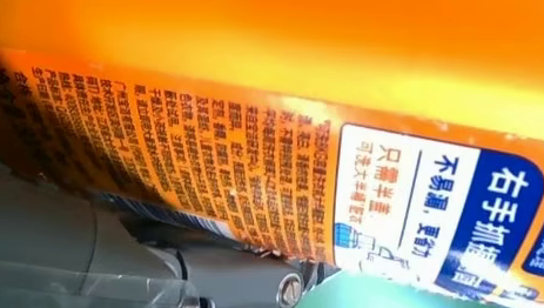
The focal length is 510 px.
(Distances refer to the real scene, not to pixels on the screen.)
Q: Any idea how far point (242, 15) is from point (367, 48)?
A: about 1.8 cm
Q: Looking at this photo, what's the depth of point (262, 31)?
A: about 6.9 cm
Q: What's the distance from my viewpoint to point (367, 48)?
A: about 6.6 cm
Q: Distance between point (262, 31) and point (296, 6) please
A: about 0.6 cm
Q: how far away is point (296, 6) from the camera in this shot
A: about 6.8 cm
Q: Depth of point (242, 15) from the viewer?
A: about 6.9 cm
